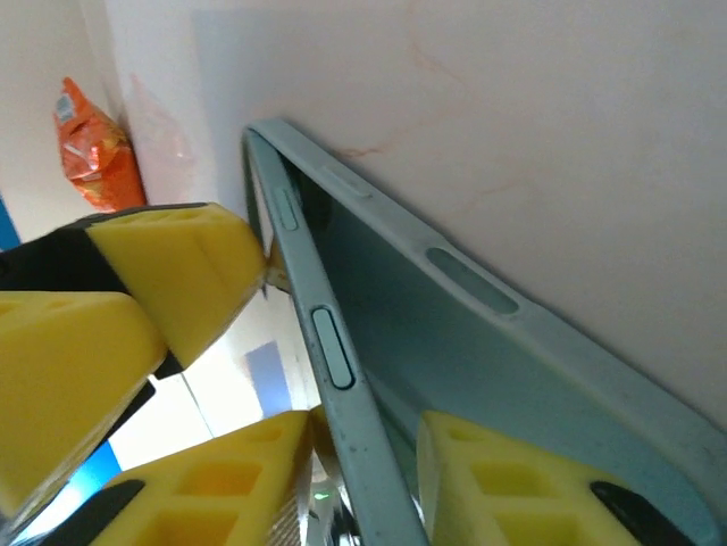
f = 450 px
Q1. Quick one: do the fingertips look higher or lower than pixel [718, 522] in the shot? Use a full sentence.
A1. In the shot, the fingertips appear higher than pixel [718, 522].

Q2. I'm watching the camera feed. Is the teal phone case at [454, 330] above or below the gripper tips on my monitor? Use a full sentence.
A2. The teal phone case at [454, 330] appears above the gripper tips in the picture.

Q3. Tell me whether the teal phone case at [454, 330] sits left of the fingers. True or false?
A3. false

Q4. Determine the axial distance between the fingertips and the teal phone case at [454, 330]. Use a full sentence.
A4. The along-axis distance from the fingertips to the teal phone case at [454, 330] works out to 17 millimetres.

